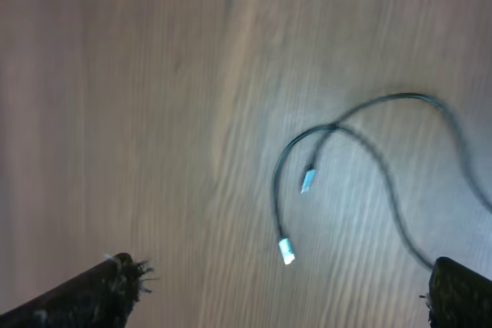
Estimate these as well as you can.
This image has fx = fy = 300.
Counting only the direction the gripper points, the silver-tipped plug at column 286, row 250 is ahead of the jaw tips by 0.21 m.
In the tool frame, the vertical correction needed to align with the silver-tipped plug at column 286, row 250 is 0.17 m down.
